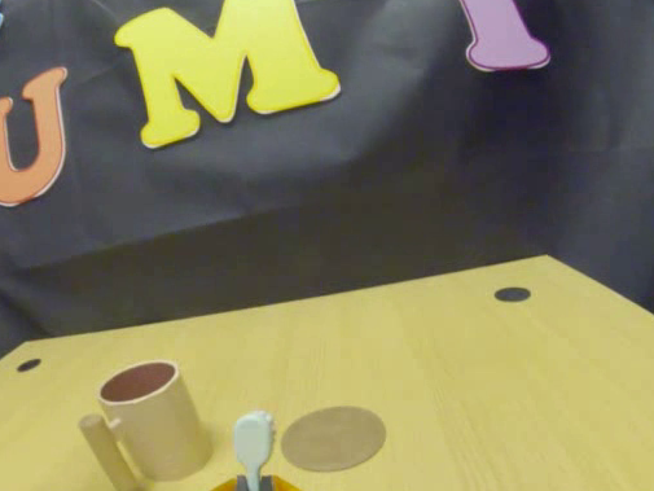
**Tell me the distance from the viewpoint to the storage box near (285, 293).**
storage box not visible

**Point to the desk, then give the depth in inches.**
(530, 442), 11 inches

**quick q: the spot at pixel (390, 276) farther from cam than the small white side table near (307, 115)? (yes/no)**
no small white side table in view

